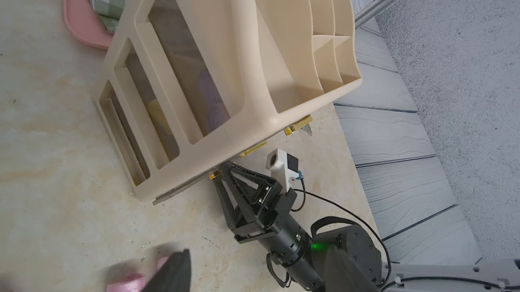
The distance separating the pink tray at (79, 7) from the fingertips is 408 mm.
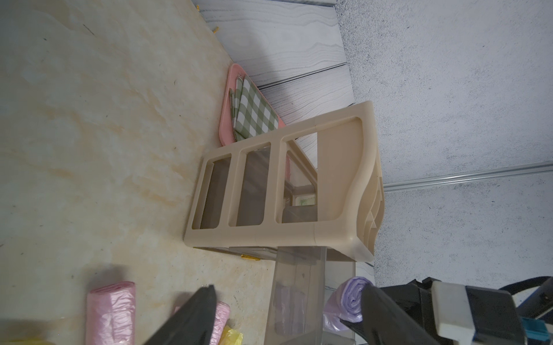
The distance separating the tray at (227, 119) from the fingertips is 392 mm.
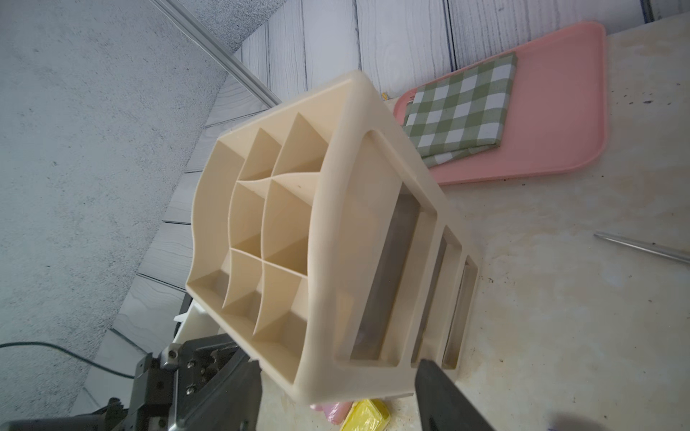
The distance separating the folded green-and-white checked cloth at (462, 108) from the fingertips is 424 mm.
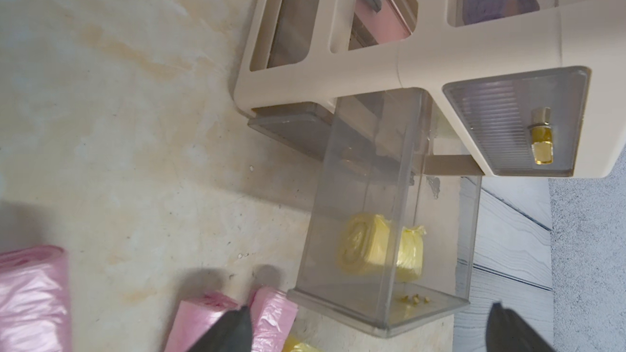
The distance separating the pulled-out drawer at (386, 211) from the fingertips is 76 mm.
